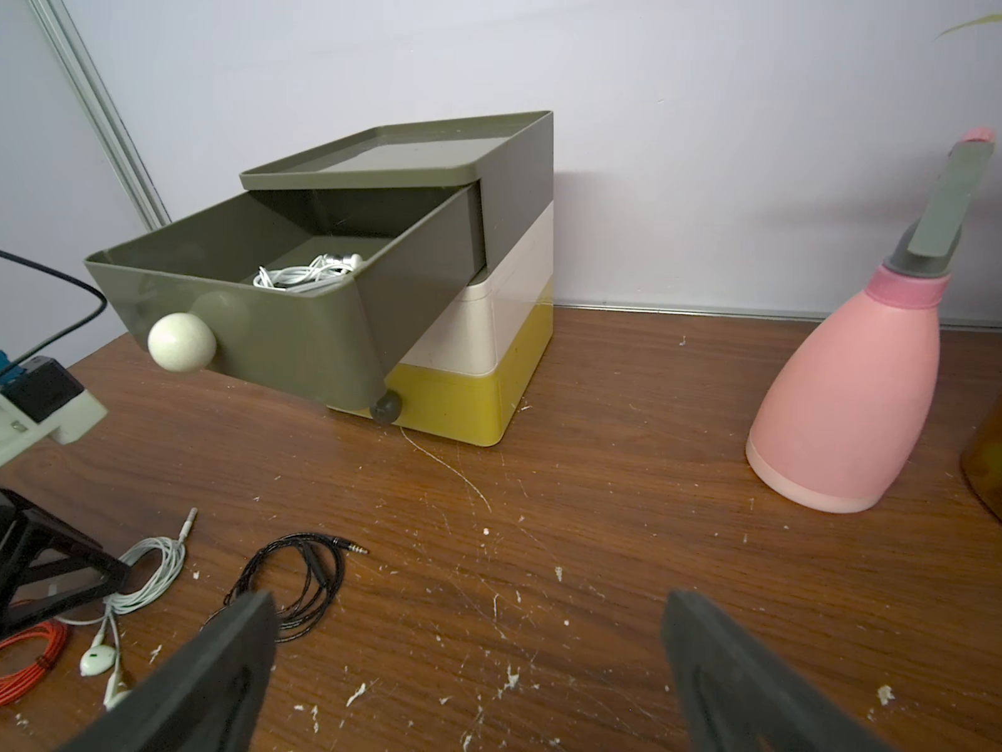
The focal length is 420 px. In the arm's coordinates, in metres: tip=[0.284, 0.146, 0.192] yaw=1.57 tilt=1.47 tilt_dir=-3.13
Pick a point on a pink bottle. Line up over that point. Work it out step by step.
Pink bottle: pixel (844, 408)
Where the gripper would land: below the picture
Error right in the picture ≈ 0.224 m
Error up in the picture ≈ 0.155 m
Picture right, in the arm's axes = (cos(yaw), sin(yaw)) = (cos(1.57), sin(1.57)) = (0.001, 1.000)
Picture up, in the arm's axes = (-sin(yaw), cos(yaw)) = (-1.000, 0.001)
Move = error right * picture right + error up * picture up = 0.224 * (0.001, 1.000) + 0.155 * (-1.000, 0.001) = (-0.155, 0.224) m
Goal = tip + move = (0.284, 0.146) + (-0.155, 0.224) = (0.129, 0.370) m
Distance to move = sqrt((-0.155)^2 + 0.224^2) = 0.272 m
Lined up before the move (within 0.02 m)? 0.272 >= 0.02, so no
